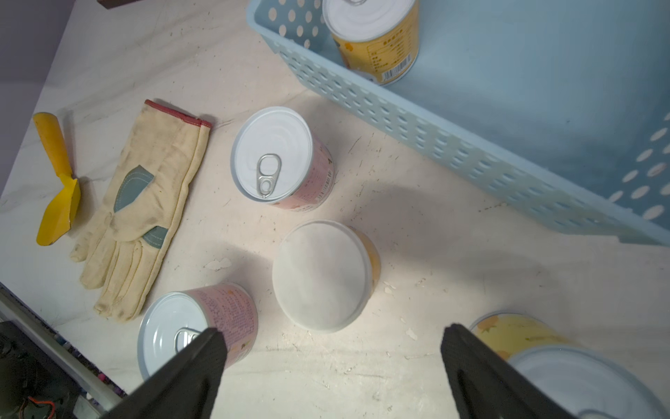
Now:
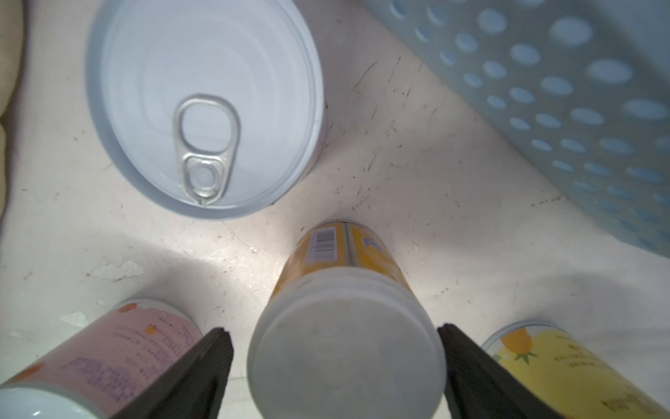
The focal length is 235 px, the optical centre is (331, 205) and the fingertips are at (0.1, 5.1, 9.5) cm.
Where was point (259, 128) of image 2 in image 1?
[288, 164]
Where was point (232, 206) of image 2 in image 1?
[274, 198]
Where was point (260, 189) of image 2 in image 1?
[286, 189]
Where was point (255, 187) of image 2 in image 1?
[284, 188]
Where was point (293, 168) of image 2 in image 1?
[300, 178]
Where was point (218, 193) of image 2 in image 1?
[270, 192]
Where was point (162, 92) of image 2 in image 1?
[254, 155]
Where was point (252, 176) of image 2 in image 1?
[284, 183]
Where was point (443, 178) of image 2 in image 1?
[408, 197]
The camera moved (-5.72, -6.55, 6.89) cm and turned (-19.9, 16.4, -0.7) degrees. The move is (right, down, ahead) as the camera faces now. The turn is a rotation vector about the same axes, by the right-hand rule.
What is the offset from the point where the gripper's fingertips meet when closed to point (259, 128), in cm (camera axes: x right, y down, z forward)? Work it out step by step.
Same point in image 1: (288, 164)
Lens distortion: small
With the camera's turn undone = (288, 164) rotated by (19.9, -16.4, 0.7) degrees = (200, 58)
Parallax in y = 58 - 128 = -70 px
Pixels from centre = 58 - 205 = -147 px
Depth = (focal length * move down - pixels from centre * move ahead) / parallax = (235 * (-6.55) - (-147) * 6.89) / (-70) = (-1539.25 - (-1012.83)) / (-70) = -526.42 / (-70) = 7.5 cm
Right of the camera: about -2.3 cm
Down from the camera: about -2.3 cm
From the fingertips = (right, down, depth) - fingertips = (-2.3, -2.3, 7.5) - (0.1, 5.1, 9.5) = (-2.4, -7.4, -2.0) cm
Between the fingers? no
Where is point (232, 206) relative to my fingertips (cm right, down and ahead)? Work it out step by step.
Same point in image 1: (274, 198)
Lens distortion: small
With the camera's turn undone = (274, 198) rotated by (19.9, -16.4, 0.7) degrees = (187, 103)
Parallax in y = 103 - 206 = -103 px
Pixels from centre = 103 - 205 = -102 px
Depth = (focal length * move down - pixels from centre * move ahead) / parallax = (235 * (-6.55) - (-102) * 6.89) / (-103) = (-1539.25 - (-702.78)) / (-103) = -836.47 / (-103) = 8.1 cm
Right of the camera = (x - centre x) * depth / focal length = (232 - 331) * 8.1 / 235 = -3.4 cm
Down from the camera = (y - centre y) * depth / focal length = (206 - 205) * 8.1 / 235 = 0.0 cm
From the fingertips = (right, down, depth) - fingertips = (-3.4, 0.0, 8.1) - (0.1, 5.1, 9.5) = (-3.5, -5.1, -1.4) cm
Between the fingers? no
